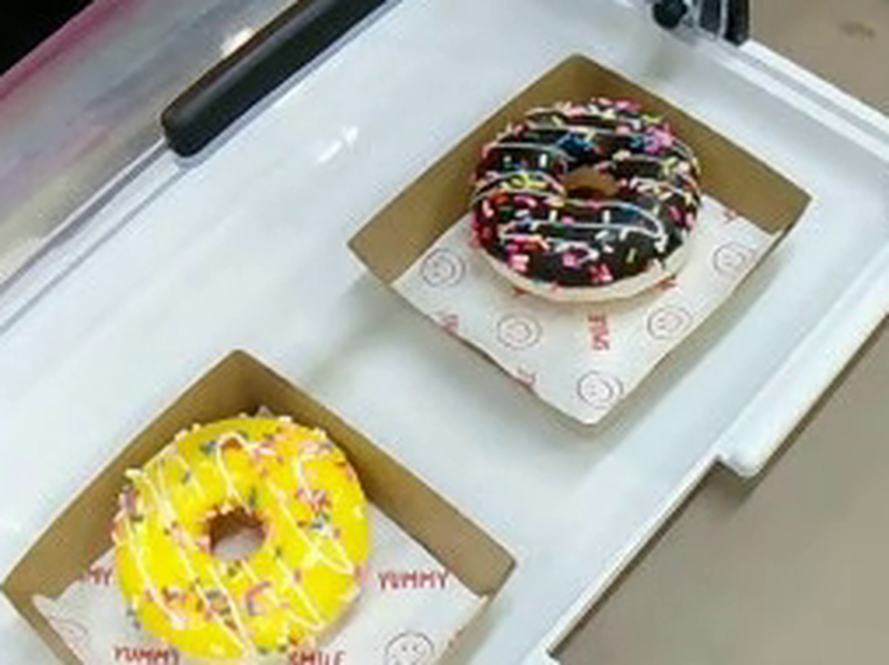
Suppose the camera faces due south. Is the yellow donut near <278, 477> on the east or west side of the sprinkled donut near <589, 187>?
east
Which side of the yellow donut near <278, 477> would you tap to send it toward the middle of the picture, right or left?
left
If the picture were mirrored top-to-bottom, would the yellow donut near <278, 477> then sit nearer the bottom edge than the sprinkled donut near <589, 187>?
no
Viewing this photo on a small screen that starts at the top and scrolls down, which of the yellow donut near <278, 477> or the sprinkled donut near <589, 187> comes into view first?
the sprinkled donut
